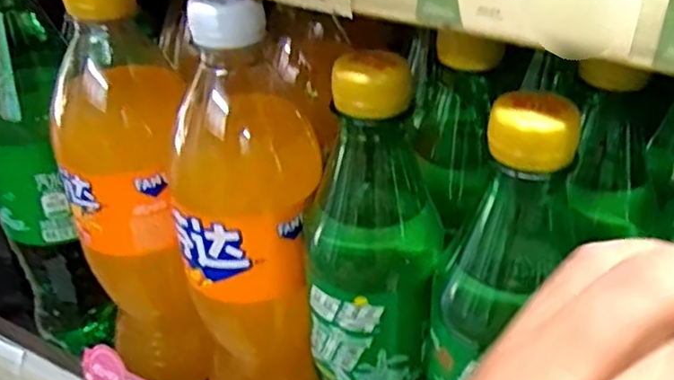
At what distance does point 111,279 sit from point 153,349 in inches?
1.93

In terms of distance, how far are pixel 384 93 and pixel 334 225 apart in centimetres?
6.3

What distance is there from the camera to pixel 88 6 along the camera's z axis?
293 mm

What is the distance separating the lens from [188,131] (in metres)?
0.29

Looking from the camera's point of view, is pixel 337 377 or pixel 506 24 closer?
pixel 506 24

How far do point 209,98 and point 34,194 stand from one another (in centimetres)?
14.3

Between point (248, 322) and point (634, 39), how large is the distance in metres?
0.24

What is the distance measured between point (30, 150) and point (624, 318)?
1.013 feet

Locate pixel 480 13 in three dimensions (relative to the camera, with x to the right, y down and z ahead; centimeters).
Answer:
(4.6, -5.6, 20.3)

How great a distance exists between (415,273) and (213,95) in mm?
113

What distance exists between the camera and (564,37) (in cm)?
19.2

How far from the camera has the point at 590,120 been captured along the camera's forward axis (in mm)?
272

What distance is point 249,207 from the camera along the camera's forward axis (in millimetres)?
290

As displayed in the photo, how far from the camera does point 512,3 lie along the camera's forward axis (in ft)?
0.65

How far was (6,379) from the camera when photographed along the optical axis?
479mm

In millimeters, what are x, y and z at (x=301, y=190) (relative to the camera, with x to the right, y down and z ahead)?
(-15, 0, 291)

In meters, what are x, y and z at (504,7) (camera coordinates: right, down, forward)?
(0.052, -0.057, 0.198)

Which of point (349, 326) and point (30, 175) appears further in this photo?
point (30, 175)

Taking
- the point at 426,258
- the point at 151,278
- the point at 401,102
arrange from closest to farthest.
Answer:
the point at 401,102
the point at 426,258
the point at 151,278

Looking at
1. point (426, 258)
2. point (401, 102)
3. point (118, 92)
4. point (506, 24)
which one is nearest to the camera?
point (506, 24)

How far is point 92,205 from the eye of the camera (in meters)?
0.33

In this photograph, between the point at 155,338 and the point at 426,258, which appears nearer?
the point at 426,258

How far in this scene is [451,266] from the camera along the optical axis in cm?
24.5
